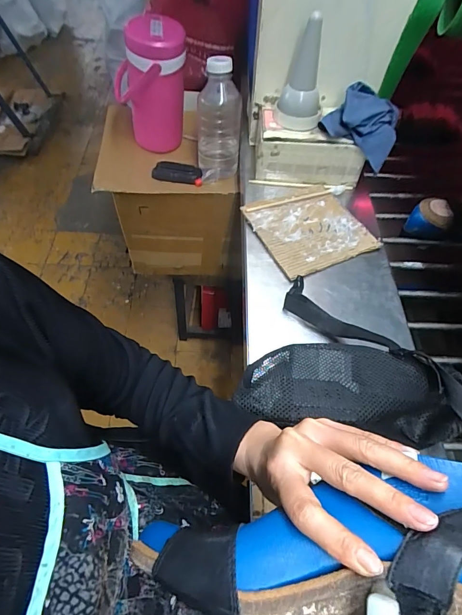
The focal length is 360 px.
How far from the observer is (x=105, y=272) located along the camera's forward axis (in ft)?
5.408

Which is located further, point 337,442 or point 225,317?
point 225,317

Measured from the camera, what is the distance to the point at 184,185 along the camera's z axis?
835mm

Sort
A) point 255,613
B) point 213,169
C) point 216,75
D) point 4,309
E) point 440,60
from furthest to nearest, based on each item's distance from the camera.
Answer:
1. point 440,60
2. point 213,169
3. point 216,75
4. point 4,309
5. point 255,613

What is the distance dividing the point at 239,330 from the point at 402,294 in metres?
0.790

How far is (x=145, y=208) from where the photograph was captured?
34.42 inches

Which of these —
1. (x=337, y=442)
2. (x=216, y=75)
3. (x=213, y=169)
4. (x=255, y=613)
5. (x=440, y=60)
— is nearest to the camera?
(x=255, y=613)

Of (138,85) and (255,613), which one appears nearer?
(255,613)

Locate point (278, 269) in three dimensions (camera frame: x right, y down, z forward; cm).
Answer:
(7.5, -5.8, 58.9)

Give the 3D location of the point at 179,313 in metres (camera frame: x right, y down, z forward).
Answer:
(-0.189, 0.026, 1.333)

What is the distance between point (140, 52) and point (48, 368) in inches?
29.05

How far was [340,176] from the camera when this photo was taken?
2.339 ft

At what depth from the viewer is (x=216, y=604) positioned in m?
0.179

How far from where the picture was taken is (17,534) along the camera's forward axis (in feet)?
0.580

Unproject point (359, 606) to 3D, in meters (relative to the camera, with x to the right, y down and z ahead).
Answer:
(0.065, 0.152, 0.175)

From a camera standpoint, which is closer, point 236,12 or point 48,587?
point 48,587

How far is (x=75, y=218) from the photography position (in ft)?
5.917

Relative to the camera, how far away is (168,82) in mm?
775

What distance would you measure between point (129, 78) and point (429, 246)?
0.711m

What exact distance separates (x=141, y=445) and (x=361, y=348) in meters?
0.296

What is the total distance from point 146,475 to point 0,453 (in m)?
0.262

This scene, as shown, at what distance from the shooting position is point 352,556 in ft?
0.589
